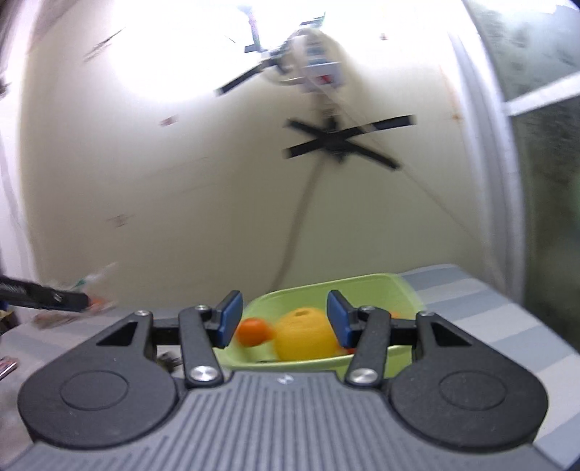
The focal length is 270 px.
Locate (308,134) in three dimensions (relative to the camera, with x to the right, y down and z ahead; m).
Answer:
(0.041, -0.171, 0.446)

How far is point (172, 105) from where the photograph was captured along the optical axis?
1.595 feet

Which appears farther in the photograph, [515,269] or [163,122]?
[163,122]

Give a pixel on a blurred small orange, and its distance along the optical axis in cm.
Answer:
(254, 332), 23.2 cm

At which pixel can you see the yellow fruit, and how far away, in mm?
[305, 337], 211 mm

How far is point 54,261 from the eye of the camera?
63.8cm

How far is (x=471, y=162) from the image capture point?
399 mm

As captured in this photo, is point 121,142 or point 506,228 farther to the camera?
point 121,142

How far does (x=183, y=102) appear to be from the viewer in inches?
18.92

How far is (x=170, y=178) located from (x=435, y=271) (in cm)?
53.3

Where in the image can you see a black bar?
[44, 294]

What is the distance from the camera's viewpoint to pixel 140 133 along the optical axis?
20.06 inches

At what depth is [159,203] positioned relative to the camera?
1.722 feet

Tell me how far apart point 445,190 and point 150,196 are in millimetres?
584

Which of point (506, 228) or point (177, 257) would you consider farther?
point (177, 257)

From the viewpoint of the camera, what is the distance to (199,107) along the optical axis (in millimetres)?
476

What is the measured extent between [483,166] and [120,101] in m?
0.78

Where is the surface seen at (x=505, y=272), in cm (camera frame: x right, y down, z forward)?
(41.2, 7.3, 37.7)

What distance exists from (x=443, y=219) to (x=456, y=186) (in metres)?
0.07

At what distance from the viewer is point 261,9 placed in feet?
1.37
